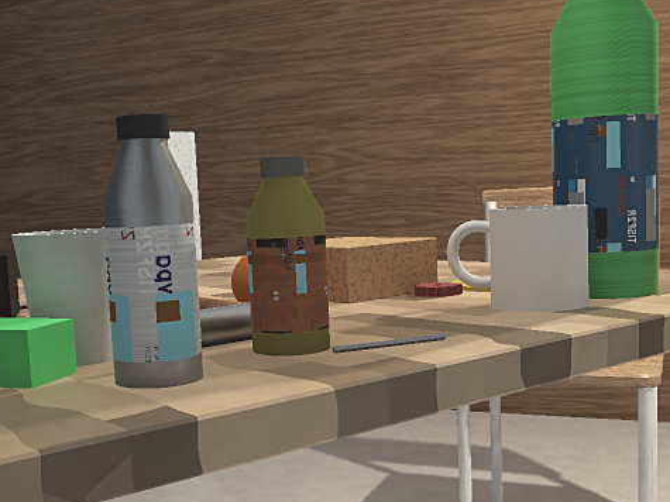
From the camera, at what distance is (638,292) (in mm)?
791

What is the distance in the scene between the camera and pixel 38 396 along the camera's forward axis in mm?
482

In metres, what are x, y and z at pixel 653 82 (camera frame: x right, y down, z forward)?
(0.268, -0.142, 0.791)

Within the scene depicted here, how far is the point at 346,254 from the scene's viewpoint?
82.6cm

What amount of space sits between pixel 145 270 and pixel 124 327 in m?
0.036

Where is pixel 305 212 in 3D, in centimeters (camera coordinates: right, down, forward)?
(-1.9, -2.5, 57.8)

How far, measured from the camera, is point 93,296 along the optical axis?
0.566 metres

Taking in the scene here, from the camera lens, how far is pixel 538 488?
2.569 m

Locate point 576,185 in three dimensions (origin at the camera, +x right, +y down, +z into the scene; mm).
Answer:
(207, -56, 796)

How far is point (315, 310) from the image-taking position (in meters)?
0.583

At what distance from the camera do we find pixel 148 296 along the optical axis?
490mm

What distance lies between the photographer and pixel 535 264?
2.391 feet

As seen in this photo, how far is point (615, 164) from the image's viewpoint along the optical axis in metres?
0.781
